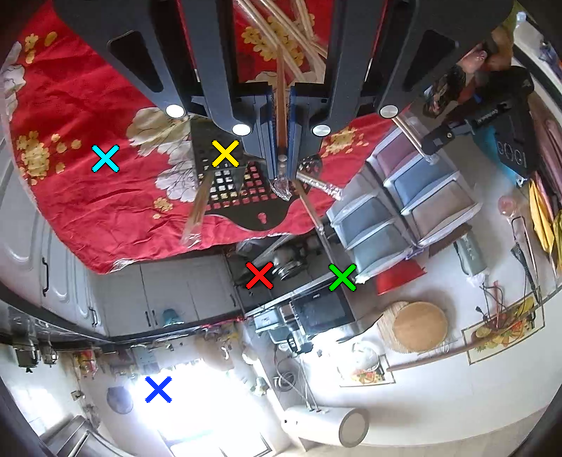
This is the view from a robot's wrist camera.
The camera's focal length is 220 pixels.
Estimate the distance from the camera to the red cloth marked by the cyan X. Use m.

0.23 meters.

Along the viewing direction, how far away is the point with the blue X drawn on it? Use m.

1.45 meters.

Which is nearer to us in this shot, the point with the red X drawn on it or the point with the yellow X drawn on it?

The point with the yellow X drawn on it.

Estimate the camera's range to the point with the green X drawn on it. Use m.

1.14 meters.

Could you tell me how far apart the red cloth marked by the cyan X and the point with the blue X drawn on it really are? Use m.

2.39 meters.

